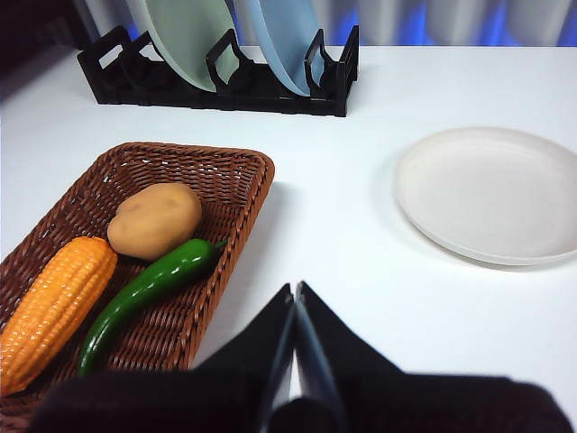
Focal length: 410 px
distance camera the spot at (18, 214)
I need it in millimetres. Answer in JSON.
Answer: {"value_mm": 486}
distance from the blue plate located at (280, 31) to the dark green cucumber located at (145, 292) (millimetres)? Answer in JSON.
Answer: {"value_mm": 403}
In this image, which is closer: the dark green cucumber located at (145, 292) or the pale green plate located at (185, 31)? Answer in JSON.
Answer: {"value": "dark green cucumber"}
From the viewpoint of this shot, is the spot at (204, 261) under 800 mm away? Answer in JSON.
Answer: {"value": true}
